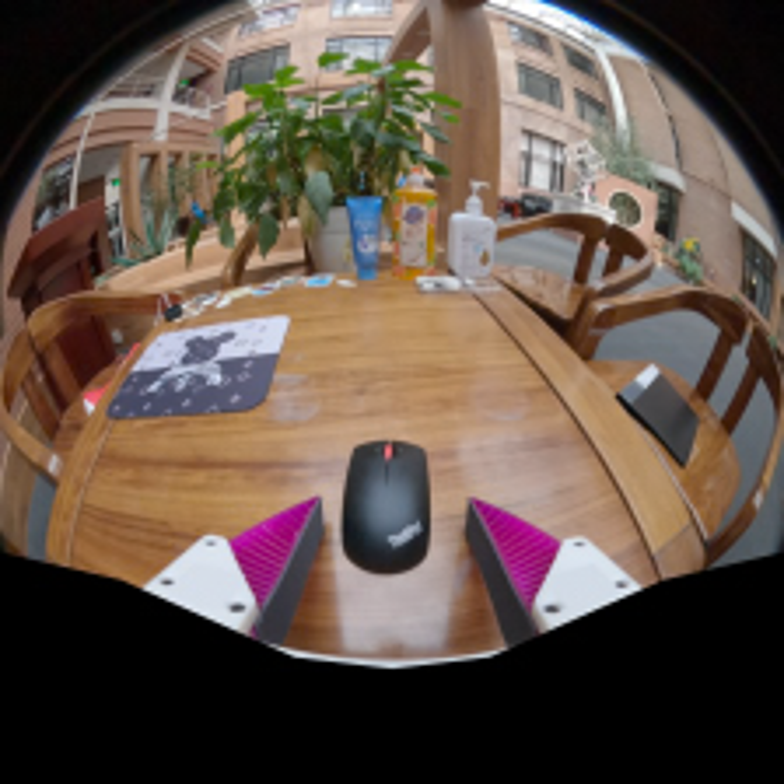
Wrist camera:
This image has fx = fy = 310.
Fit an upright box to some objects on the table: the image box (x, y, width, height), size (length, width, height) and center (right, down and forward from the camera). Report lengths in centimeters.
1. black computer mouse: [343, 441, 87, 133]; [8.9, 5.4, 2.7]; [-0.3, 7.4, 19.1] cm

